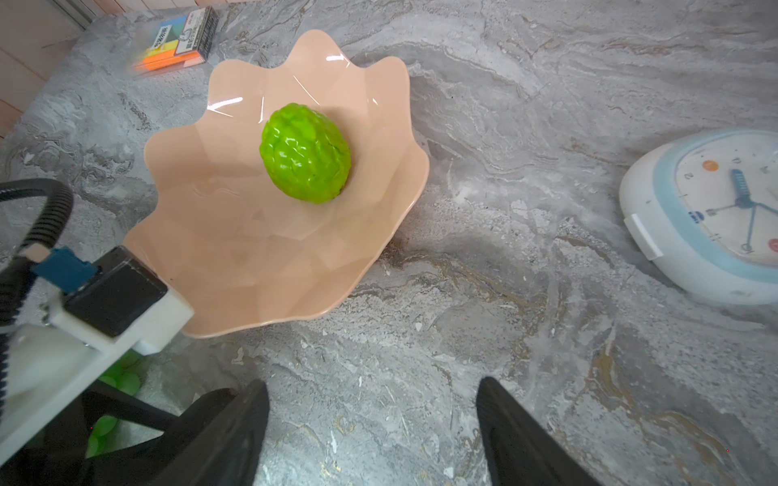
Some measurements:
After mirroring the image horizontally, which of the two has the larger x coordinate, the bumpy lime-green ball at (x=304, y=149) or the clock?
the bumpy lime-green ball
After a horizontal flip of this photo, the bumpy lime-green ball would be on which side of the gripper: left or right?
right
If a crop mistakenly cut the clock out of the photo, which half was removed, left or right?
right
